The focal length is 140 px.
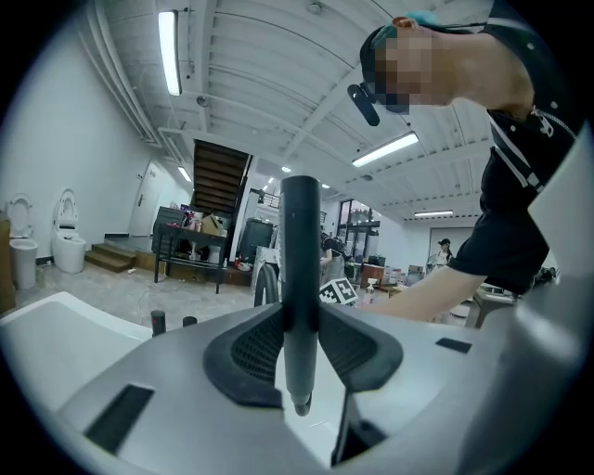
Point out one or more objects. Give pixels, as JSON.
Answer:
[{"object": "dark handle", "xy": [302, 279]}]

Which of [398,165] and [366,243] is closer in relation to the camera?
[398,165]

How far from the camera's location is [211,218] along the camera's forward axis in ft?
7.030

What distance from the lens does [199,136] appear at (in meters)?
2.048

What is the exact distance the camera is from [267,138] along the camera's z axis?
7.797ft

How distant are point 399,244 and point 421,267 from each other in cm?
133.2

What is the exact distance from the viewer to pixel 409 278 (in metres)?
4.158

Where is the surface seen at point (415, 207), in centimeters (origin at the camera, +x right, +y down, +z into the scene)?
(379.8, -92.2, 363.3)

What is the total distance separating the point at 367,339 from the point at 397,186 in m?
4.073

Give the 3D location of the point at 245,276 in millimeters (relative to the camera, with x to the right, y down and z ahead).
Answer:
(-929, 727, 2396)

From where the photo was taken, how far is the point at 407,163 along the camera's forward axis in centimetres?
206.3

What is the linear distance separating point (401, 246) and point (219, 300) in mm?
6401

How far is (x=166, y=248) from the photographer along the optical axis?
1.817 meters

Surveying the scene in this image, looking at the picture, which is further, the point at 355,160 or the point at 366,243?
the point at 366,243

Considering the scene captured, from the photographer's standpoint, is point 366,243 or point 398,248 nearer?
point 398,248

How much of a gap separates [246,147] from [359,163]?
2.145 metres

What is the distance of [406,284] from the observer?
4.150m

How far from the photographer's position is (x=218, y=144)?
2297 mm
